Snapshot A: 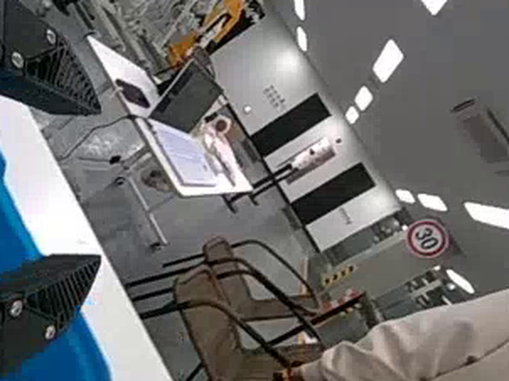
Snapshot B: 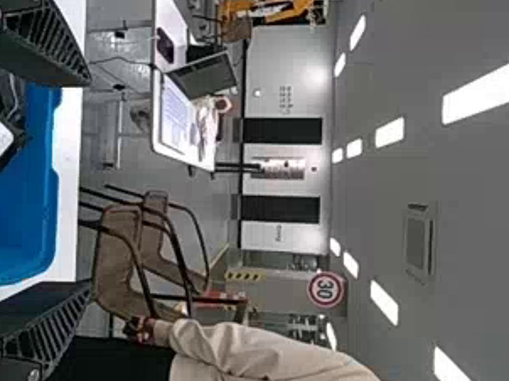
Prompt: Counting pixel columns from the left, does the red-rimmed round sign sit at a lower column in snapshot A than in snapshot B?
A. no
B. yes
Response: A.

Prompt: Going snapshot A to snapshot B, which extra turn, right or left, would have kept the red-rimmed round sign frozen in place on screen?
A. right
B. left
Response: B.

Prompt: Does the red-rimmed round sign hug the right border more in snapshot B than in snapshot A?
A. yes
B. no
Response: B.

